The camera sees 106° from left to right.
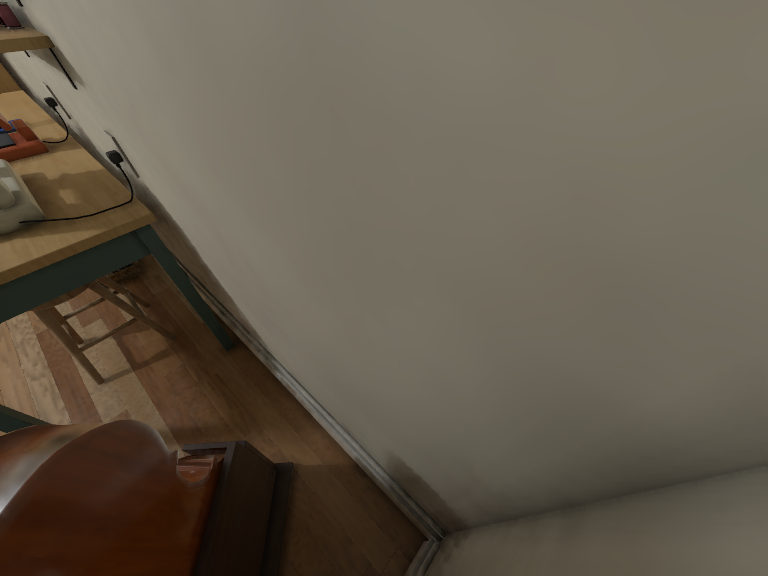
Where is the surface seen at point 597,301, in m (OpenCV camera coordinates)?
(0.108, 0.007, 0.147)

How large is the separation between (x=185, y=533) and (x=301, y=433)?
0.594m

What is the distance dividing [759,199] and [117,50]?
648 mm

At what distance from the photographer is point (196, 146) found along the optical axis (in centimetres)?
40.3

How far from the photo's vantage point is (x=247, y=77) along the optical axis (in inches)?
9.34

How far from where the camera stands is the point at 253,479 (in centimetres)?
85.6

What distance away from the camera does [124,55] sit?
0.392m

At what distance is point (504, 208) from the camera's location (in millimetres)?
153

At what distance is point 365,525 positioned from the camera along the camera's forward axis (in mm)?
975

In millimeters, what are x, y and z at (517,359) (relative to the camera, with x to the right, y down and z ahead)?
(97, 52, 211)

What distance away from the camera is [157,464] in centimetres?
51.4

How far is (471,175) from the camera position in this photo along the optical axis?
15.5 centimetres

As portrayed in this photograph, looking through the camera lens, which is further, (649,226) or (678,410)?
(678,410)

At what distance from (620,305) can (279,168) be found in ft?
0.951

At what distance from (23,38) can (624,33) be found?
105.5 centimetres

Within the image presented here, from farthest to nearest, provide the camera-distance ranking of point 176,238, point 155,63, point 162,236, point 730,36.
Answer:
point 162,236 → point 176,238 → point 155,63 → point 730,36

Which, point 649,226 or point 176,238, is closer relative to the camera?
point 649,226

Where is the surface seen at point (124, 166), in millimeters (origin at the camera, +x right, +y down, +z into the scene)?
(-839, -393, 938)

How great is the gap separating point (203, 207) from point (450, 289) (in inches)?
21.73

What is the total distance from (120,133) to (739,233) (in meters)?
1.019

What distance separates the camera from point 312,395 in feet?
3.290

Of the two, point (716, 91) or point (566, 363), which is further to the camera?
point (566, 363)

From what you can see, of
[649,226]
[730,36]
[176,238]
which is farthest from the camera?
[176,238]
